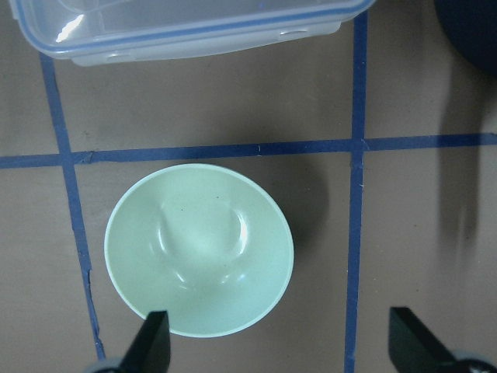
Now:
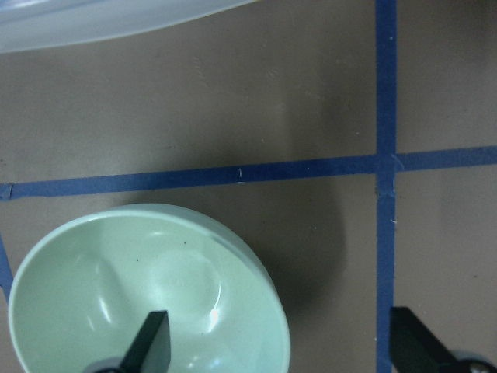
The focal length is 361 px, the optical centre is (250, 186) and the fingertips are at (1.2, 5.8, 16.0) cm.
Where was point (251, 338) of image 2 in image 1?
[263, 263]
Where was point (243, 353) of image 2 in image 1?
[256, 275]
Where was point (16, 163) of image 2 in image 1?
[98, 136]
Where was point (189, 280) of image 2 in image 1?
[217, 226]
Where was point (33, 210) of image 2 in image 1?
[107, 172]
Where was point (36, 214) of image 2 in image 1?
[109, 174]
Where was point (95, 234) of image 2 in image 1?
[162, 186]
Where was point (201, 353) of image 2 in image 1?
[224, 278]
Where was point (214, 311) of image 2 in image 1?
[235, 248]
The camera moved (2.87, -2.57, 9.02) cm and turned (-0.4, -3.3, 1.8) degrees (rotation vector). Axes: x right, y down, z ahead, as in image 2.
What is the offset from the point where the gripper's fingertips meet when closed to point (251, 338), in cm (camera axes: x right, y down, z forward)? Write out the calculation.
In image 1: (263, 263)
Lens distortion: small
Without the rotation = (263, 263) rotated by (0.4, 3.3, -1.8) degrees = (286, 260)
Parallax in y = 260 - 338 = -78 px
Pixels from centre = 260 - 186 = 74 px
Depth = (focal length * move down - pixels from centre * move ahead) / parallax = (361 * (-2.57) - 74 * 9.02) / (-78) = (-927.77 - 667.48) / (-78) = -1595.25 / (-78) = 20.5 cm
Right of the camera = (x - centre x) * depth / focal length = (251 - 250) * 20.5 / 361 = 0.1 cm
Down from the camera = (y - centre y) * depth / focal length = (338 - 186) * 20.5 / 361 = 8.6 cm
Offset = (right, down, depth) - fingertips = (0.1, 8.6, 20.5) - (1.2, 5.8, 16.0) = (-1.1, 2.8, 4.5) cm
Would closing now pinch that exact spot? no
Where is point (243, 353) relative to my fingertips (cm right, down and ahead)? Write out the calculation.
In image 1: (256, 275)
Lens distortion: small
Without the rotation = (256, 275) rotated by (0.4, 3.3, -1.8) degrees = (280, 272)
Parallax in y = 272 - 353 = -81 px
Pixels from centre = 272 - 186 = 86 px
Depth = (focal length * move down - pixels from centre * move ahead) / parallax = (361 * (-2.57) - 86 * 9.02) / (-81) = (-927.77 - 775.72) / (-81) = -1703.49 / (-81) = 21.0 cm
Right of the camera = (x - centre x) * depth / focal length = (243 - 250) * 21.0 / 361 = -0.4 cm
Down from the camera = (y - centre y) * depth / focal length = (353 - 186) * 21.0 / 361 = 9.7 cm
Offset = (right, down, depth) - fingertips = (-0.4, 9.7, 21.0) - (1.2, 5.8, 16.0) = (-1.6, 3.9, 5.0) cm
Would closing now pinch that exact spot? no
